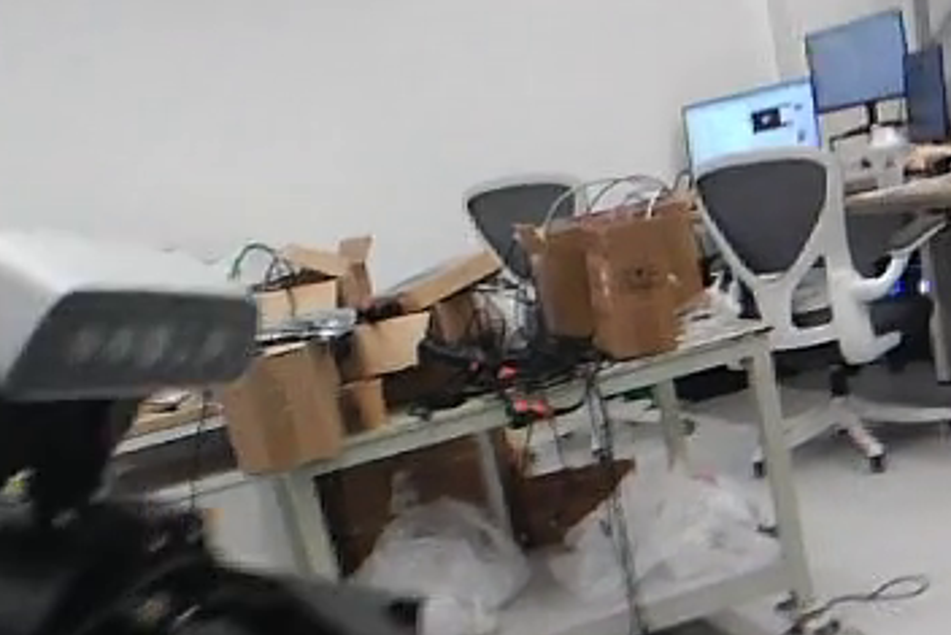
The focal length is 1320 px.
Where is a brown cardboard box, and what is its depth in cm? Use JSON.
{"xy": [282, 409], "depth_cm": 218.1}
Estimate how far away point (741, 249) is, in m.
3.317
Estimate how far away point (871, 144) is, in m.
3.804
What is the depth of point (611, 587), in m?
2.549
